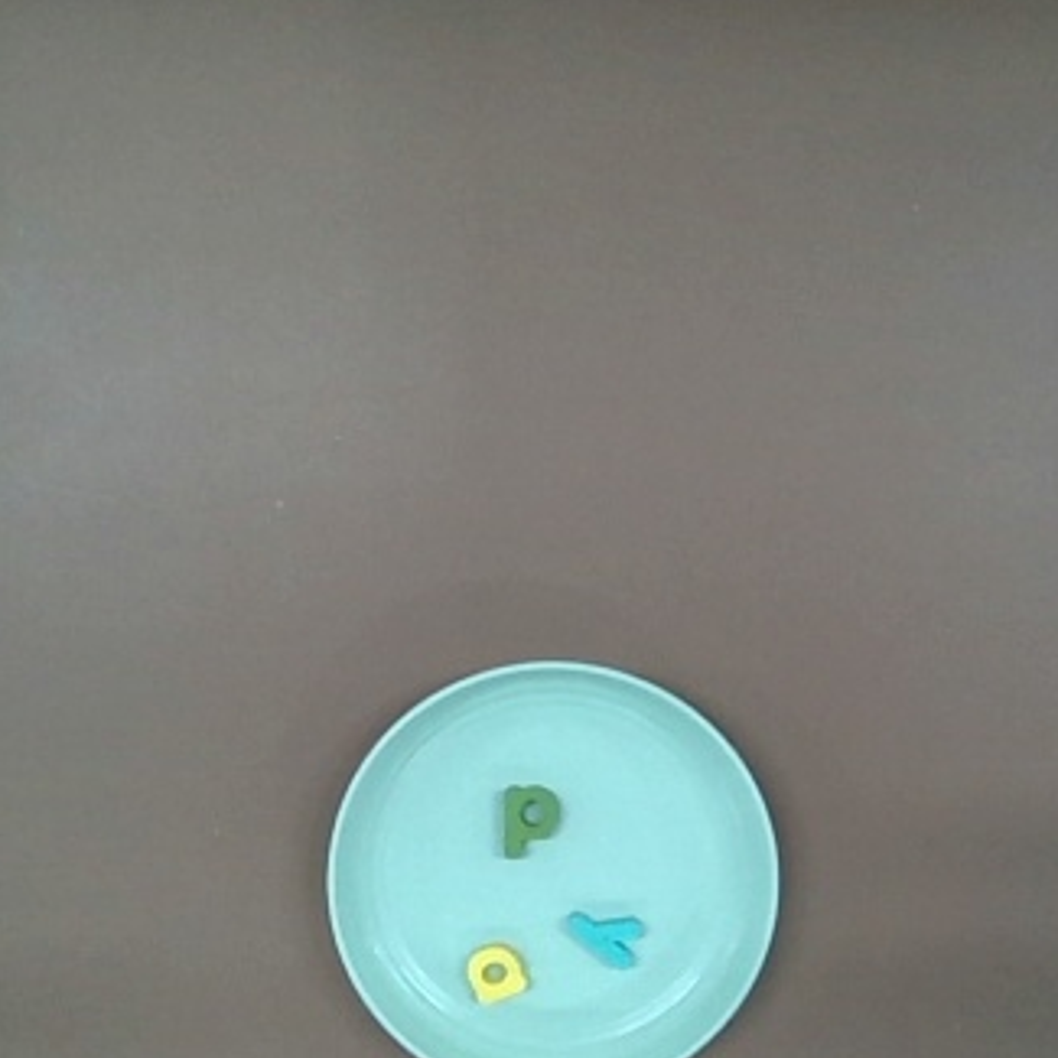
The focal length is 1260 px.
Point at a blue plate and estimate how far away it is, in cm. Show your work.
Pixel: (551, 841)
Endpoints: (330, 882), (776, 882)
Span in pixels = 776 − 330 = 446 px
Real span ≈ 19.8 cm
Distance from the camera = focal length × real span / span in pixels = 1260 × 19.8 / 446 = 55.9 cm
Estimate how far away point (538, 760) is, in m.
0.57
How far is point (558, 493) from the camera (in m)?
0.56
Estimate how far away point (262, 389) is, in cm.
56.2
